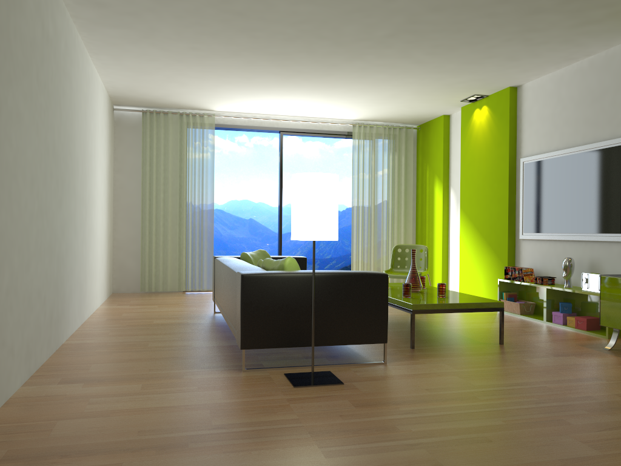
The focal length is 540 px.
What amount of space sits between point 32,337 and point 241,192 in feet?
36.4

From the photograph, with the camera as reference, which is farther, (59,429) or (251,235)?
(251,235)

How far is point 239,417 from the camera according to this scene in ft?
8.49

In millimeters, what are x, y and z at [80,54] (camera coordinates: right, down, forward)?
(-2088, -1619, 4891)

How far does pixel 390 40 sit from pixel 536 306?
3.29 meters

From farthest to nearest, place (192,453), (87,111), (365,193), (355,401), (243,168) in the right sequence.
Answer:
(243,168)
(365,193)
(87,111)
(355,401)
(192,453)

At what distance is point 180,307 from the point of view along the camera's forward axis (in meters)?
6.29

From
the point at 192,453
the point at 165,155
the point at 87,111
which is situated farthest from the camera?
the point at 165,155

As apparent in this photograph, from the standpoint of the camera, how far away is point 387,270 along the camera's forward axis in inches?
255

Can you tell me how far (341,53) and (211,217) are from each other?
347cm

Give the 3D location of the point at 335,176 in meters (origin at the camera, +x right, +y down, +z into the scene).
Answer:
(0.15, -0.33, 3.19)

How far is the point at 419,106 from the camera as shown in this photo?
24.2 ft

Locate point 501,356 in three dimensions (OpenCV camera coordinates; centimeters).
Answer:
(140, 90, 394)

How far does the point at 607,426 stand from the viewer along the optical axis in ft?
8.29

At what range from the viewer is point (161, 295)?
7375mm

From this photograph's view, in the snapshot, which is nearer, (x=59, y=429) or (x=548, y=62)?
(x=59, y=429)

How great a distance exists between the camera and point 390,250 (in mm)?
8495

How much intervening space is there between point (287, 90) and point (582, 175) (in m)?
3.46

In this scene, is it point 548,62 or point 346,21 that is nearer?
point 346,21

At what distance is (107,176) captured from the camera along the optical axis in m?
6.93

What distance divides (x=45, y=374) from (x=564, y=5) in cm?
447

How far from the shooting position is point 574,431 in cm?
246

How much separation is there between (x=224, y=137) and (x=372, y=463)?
1274cm
